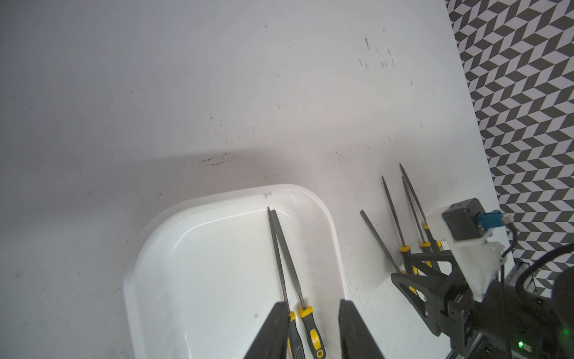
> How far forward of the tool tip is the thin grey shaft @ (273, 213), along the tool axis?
15.3 centimeters.
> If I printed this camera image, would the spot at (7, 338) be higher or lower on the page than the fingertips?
Lower.
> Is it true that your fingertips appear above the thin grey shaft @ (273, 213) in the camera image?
No.
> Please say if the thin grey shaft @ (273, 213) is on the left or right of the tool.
Left.
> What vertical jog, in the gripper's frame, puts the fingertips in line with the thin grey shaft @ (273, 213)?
Down 5.6 centimeters.
